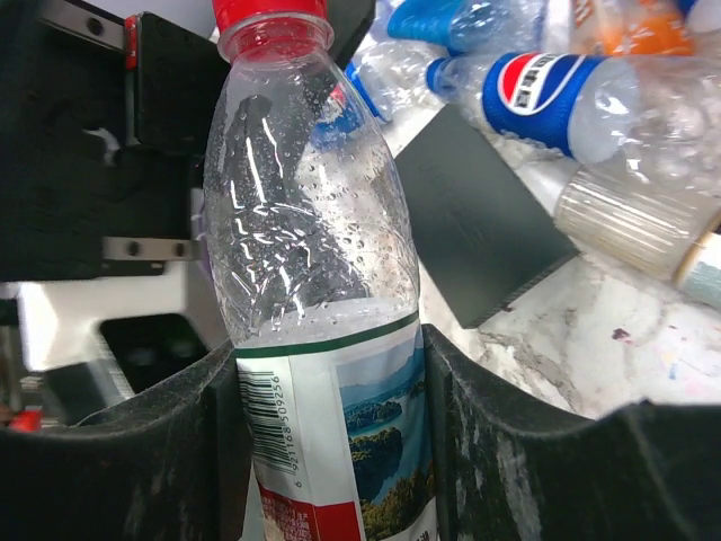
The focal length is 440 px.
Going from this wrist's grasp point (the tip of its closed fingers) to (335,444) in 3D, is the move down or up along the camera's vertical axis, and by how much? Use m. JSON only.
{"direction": "down", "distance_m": 0.022}

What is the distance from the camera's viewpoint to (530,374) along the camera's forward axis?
12.96 inches

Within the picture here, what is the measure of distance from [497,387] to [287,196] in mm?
65

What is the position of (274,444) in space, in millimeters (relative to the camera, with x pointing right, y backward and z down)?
(-22, -109, 42)

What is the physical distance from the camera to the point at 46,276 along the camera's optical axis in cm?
13.8

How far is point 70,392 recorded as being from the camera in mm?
167

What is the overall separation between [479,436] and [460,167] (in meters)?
0.301

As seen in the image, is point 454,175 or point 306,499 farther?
point 454,175

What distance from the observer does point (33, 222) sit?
136 mm

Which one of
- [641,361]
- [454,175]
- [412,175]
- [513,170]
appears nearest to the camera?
[641,361]

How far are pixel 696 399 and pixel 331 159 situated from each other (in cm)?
28.2

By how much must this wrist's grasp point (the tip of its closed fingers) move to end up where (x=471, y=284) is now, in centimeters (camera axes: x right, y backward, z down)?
(8.8, -19.0, -1.1)

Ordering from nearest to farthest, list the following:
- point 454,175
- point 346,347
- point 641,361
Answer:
1. point 346,347
2. point 641,361
3. point 454,175

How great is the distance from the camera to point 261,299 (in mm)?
109

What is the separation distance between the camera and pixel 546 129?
26.0 cm

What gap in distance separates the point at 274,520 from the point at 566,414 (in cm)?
8.4

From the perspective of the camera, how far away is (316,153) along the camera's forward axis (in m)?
0.111

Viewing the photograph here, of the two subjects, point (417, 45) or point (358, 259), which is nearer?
point (358, 259)

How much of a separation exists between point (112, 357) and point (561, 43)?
0.324m

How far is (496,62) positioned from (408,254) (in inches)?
8.80

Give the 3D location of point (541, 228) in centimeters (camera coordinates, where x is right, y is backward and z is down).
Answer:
(12.4, -30.7, -3.2)

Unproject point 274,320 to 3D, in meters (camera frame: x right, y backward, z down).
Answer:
(-0.022, -0.107, 0.011)

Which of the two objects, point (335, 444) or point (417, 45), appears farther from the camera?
point (417, 45)

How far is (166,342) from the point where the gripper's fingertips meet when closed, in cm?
8.4

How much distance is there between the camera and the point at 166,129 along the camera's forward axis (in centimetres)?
16.8

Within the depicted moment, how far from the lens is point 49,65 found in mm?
141

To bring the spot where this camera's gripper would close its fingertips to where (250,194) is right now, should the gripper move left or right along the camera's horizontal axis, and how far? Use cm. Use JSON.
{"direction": "left", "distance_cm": 2.2}
